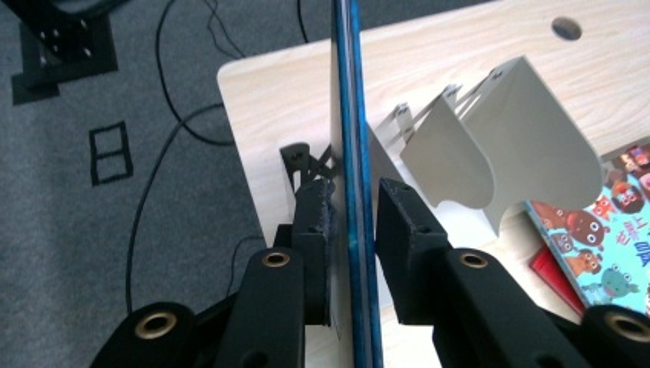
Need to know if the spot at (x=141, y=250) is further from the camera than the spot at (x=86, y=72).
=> nope
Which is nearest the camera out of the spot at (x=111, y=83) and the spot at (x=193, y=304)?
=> spot at (x=193, y=304)
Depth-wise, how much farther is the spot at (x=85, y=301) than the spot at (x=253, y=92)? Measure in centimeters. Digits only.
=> 47.8
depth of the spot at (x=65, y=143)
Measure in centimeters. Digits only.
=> 108.3
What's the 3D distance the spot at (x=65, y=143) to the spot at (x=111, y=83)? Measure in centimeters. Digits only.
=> 25.7
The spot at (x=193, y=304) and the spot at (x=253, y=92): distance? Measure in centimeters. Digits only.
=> 73.6
